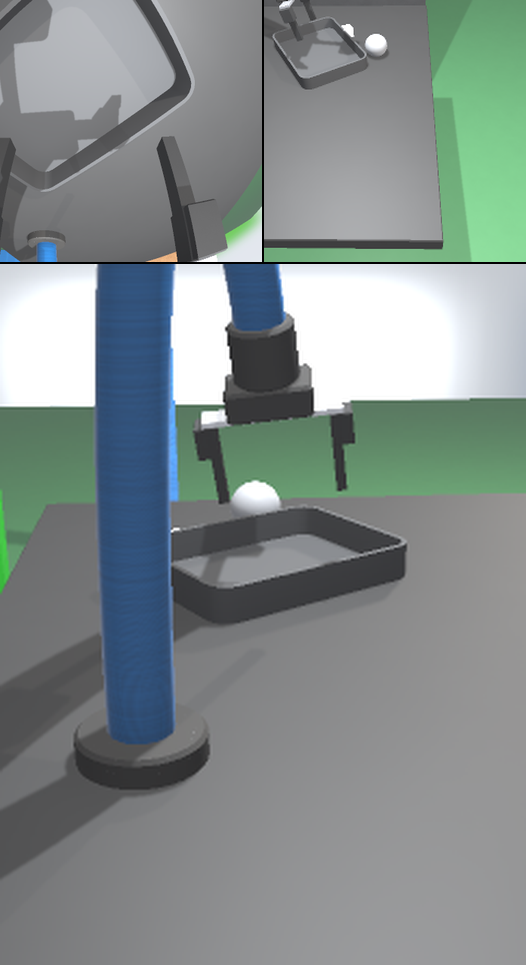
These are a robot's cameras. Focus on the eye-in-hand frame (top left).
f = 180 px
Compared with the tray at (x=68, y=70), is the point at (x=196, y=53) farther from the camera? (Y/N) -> Y.
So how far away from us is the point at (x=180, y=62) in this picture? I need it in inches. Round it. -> 7
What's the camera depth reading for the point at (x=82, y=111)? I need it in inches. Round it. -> 8
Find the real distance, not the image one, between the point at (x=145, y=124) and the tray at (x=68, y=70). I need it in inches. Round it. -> 4
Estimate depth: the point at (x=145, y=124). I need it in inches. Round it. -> 8
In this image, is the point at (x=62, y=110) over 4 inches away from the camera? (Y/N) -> Y.
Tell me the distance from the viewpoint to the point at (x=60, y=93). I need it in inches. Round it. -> 7
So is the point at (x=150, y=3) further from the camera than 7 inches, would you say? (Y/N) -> N.
